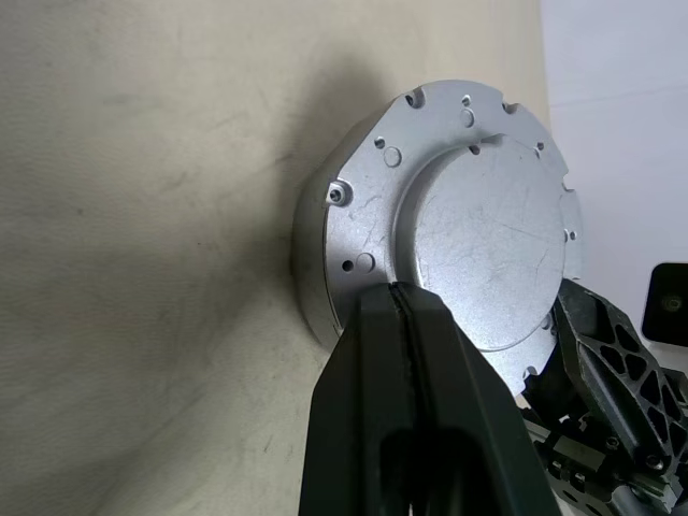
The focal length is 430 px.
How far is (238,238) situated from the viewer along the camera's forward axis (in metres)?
0.113

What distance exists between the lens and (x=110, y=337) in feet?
0.285

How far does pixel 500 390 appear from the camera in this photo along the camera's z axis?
0.213 feet

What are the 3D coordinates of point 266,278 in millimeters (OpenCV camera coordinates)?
(-22, 5, 120)

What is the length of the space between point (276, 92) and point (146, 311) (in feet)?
0.237

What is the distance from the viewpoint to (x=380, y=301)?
85 mm

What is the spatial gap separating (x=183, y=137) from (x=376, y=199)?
48 millimetres

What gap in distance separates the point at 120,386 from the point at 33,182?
44 mm

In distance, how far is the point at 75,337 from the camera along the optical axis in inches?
3.22

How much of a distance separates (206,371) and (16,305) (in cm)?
4.4

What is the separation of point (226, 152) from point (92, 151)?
0.034m

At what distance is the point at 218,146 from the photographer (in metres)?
0.108

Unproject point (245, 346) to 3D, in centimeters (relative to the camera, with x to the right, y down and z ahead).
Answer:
(-2.7, 2.3, 11.4)

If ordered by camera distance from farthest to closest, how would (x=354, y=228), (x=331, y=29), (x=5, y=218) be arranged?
(x=331, y=29) → (x=354, y=228) → (x=5, y=218)

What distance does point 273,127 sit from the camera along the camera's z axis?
0.124m

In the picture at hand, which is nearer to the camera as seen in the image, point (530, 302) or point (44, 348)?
point (44, 348)

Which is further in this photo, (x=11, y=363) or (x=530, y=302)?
(x=530, y=302)

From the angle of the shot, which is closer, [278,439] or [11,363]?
[11,363]

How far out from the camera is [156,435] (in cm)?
9.5

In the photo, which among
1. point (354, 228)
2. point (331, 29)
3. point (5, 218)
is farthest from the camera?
point (331, 29)

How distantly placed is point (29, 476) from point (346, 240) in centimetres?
7.6

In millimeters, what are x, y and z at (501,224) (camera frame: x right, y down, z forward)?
(43, -10, 115)

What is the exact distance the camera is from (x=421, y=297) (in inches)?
3.37
